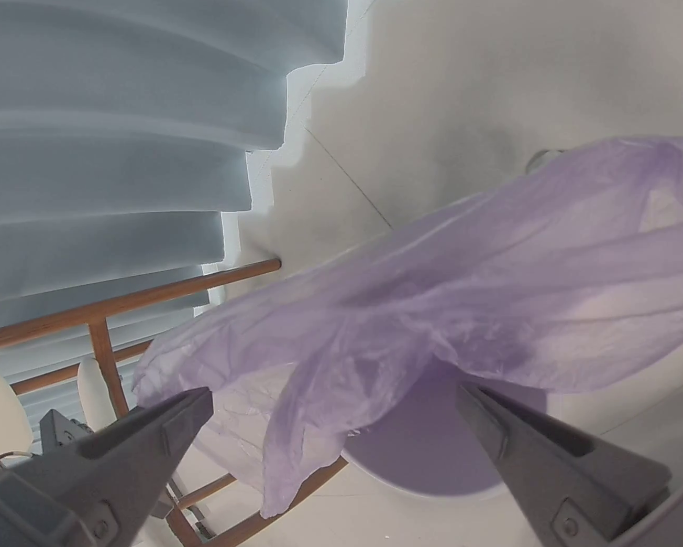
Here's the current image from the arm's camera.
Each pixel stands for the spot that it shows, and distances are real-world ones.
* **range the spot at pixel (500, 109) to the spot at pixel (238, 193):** 52.9 centimeters
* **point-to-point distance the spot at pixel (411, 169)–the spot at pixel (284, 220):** 30.5 centimeters
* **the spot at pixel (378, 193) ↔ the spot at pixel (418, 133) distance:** 11.7 centimeters
